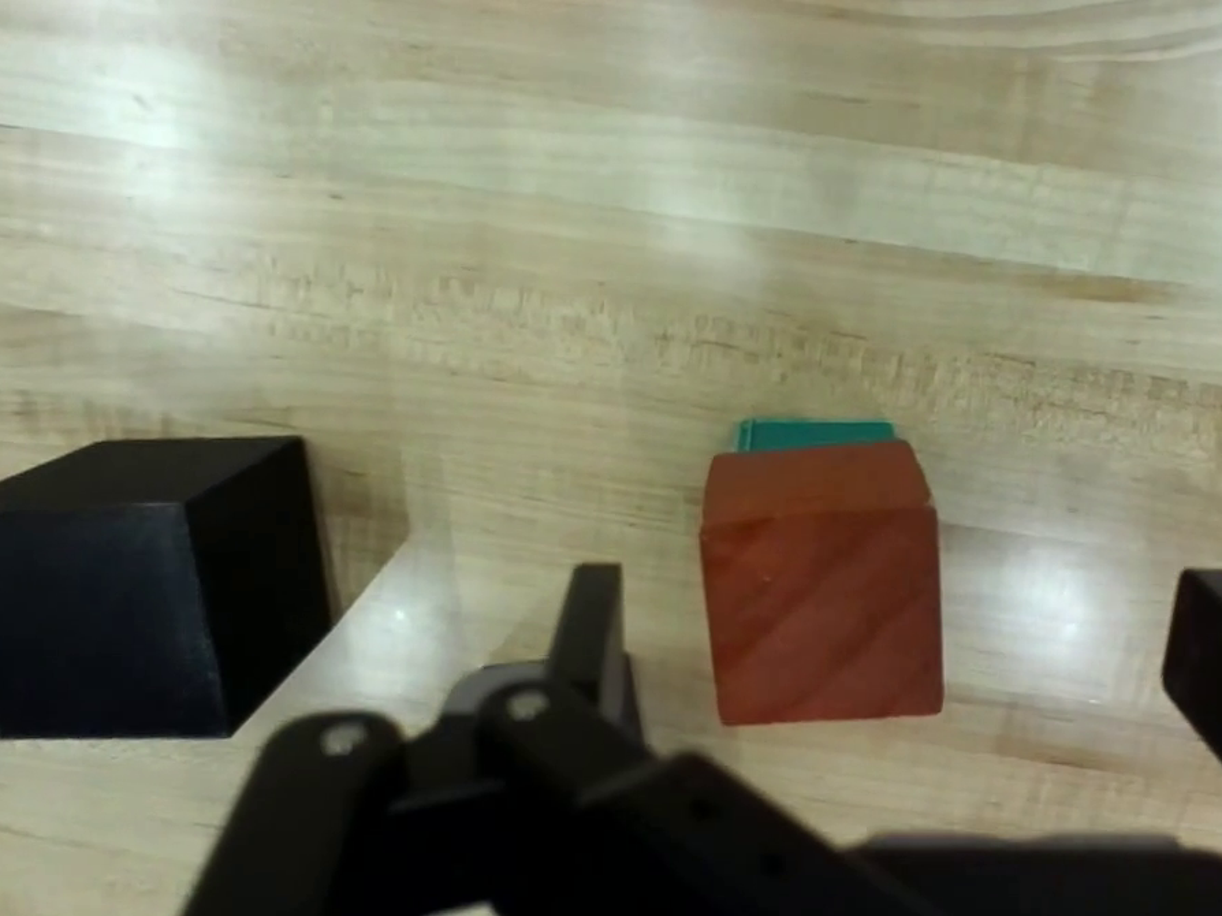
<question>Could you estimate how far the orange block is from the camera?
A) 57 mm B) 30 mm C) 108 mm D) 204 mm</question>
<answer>D</answer>
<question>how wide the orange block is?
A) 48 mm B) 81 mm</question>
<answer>A</answer>
